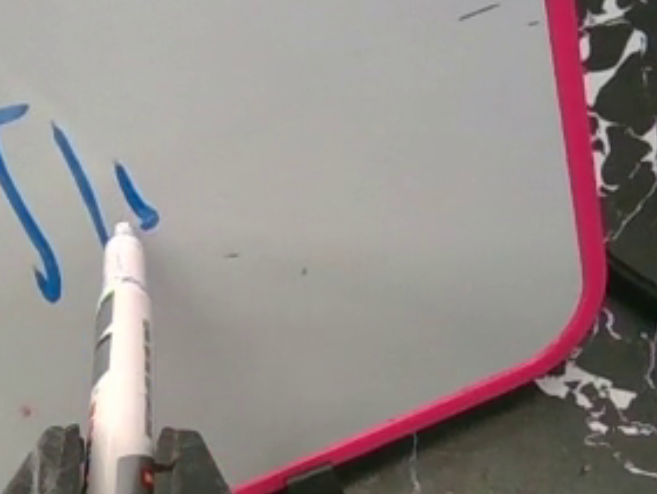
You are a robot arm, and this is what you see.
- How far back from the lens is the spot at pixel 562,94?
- Roughly 21.9 cm
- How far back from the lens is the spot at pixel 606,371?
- Roughly 28.6 cm
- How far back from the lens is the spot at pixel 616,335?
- Roughly 29.1 cm
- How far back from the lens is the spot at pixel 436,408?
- Roughly 25.4 cm
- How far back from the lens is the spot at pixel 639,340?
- Roughly 29.0 cm
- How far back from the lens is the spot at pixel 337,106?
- Roughly 20.8 cm
